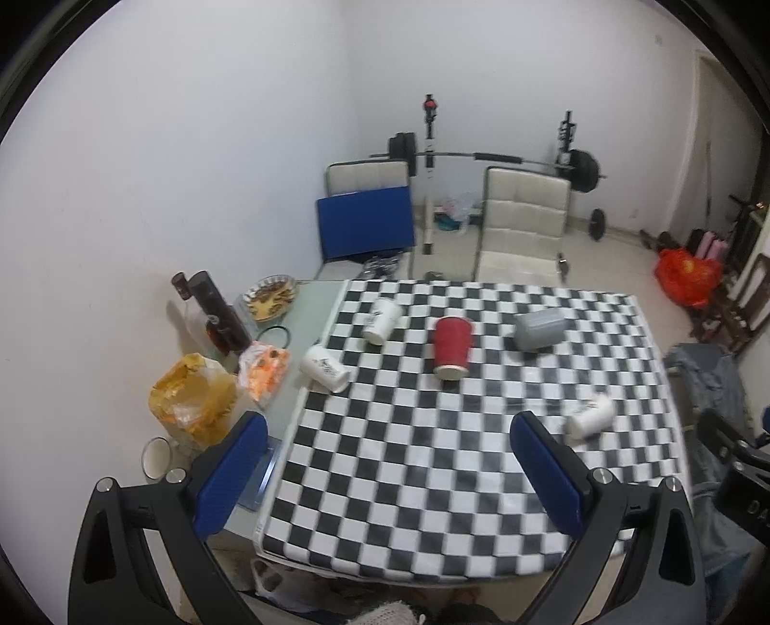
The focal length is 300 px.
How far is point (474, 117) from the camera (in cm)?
172.1
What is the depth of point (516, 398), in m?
0.551
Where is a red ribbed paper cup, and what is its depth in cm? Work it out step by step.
Position in the image: (453, 335)
Edge pixels: (453, 316), (453, 380)
Size in pixels = 380 - 316 = 64 px
Actual size ≈ 13.1 cm
Distance from the camera = focal length * actual size / size in pixels = 300 * 13.1 / 64 = 61.4 cm
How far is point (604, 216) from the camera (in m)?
1.956
